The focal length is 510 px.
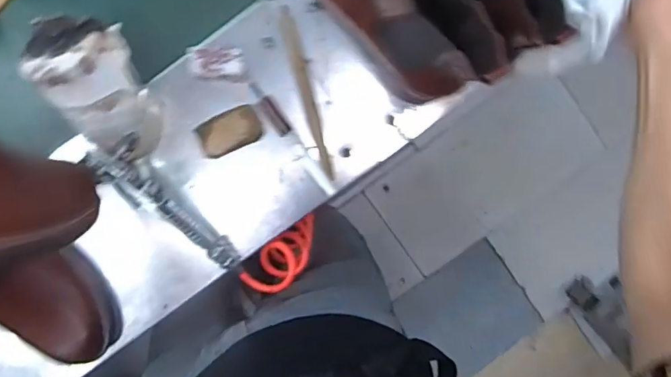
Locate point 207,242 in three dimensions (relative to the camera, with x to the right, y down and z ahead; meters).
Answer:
(-0.143, 0.060, 0.553)

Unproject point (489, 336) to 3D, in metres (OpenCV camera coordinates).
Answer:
(0.427, 0.415, 1.442)

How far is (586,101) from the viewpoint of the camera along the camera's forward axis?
1.326 meters

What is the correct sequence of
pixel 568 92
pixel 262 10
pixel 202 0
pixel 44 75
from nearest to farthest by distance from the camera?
pixel 44 75 → pixel 262 10 → pixel 202 0 → pixel 568 92

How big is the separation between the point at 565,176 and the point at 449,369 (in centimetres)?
105.4

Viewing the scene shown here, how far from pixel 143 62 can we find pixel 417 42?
20.92 inches

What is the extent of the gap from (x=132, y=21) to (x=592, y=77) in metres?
1.073

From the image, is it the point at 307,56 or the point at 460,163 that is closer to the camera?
the point at 307,56

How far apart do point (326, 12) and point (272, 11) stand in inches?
2.36

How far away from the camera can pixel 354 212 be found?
1429 mm

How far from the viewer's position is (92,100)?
454mm

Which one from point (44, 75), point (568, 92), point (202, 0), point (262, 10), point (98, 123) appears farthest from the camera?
point (568, 92)

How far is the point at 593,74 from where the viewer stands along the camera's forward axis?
1.284 m

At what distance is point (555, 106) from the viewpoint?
1.387 metres

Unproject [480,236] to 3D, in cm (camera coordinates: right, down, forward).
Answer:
(40.0, 13.4, 143.8)

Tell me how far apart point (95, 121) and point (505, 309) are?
129.1 cm

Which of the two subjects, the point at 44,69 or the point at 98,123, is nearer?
the point at 44,69

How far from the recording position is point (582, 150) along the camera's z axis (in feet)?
4.504

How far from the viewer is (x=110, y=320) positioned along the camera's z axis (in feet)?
1.876

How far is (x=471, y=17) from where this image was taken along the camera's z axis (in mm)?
454

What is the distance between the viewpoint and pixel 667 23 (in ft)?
1.457

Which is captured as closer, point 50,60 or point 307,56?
point 50,60

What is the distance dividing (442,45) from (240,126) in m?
0.235
